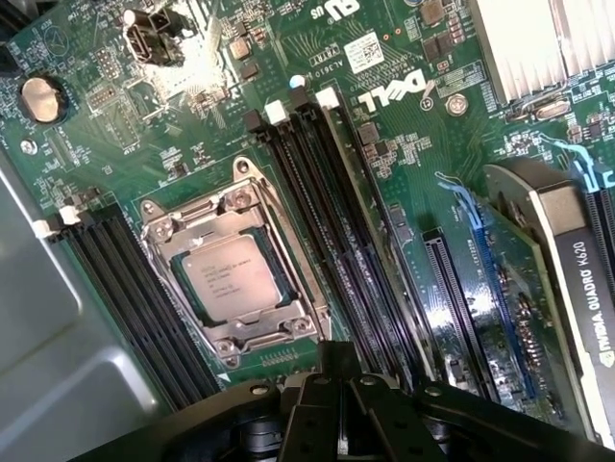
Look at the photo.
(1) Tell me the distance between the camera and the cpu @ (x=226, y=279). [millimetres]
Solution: 186 mm
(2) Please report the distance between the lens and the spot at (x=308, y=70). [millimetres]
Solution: 155 mm
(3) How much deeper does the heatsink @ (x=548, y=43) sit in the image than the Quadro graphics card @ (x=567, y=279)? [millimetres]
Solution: 34 mm
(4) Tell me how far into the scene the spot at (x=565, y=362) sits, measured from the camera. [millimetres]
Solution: 99 mm
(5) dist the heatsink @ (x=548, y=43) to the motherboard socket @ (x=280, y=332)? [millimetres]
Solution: 163 mm
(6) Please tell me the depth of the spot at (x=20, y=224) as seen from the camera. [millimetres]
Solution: 194 mm
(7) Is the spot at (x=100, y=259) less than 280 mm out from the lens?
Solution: yes
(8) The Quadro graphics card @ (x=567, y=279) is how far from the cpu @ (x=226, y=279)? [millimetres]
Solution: 140 mm
